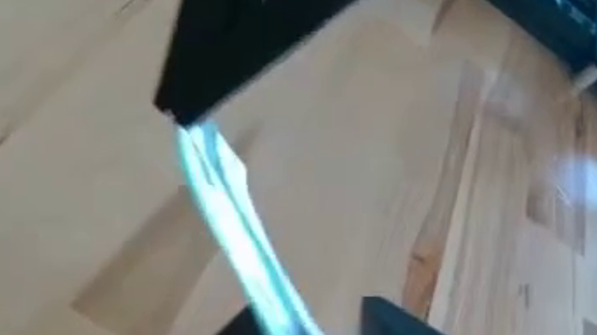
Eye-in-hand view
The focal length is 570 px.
The camera depth at the spot at (157, 220) is 20.2cm.
The spot at (536, 20) is at a depth of 42.9cm.
The segment joining the spot at (353, 266) and the spot at (498, 210) has a length of 10.9cm.
